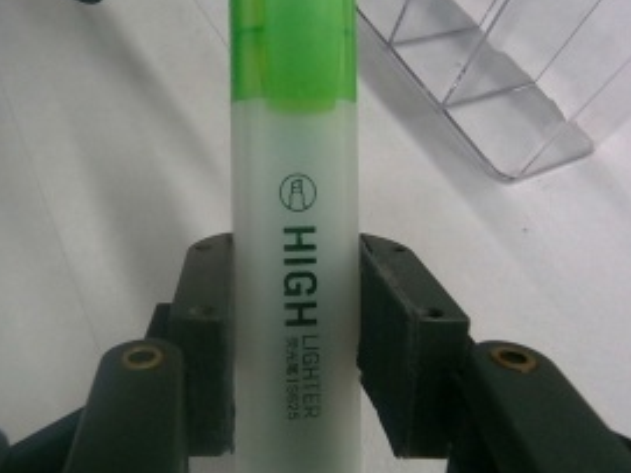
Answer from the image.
In the real scene, the point at (601, 154) and the point at (387, 224) are separated by 11.4 centimetres, point to point.
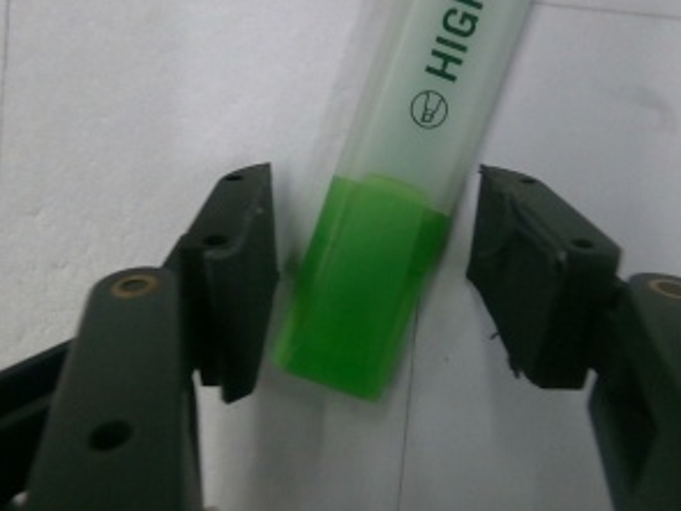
In the real scene, the point at (315, 95) and the point at (162, 107) are separated by 3.4 centimetres, point to point.
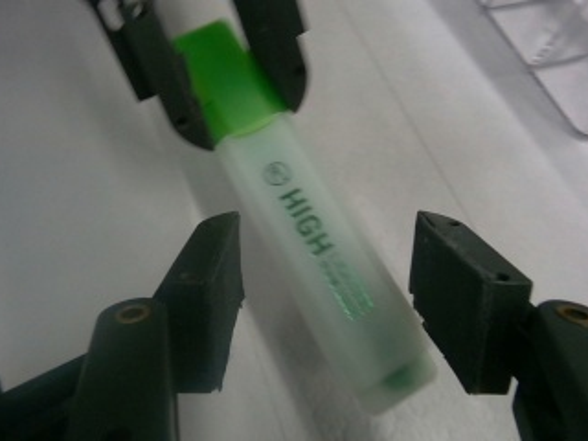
In the real scene, the point at (247, 175) and the point at (215, 329) are separated by 4.9 centimetres, point to point.
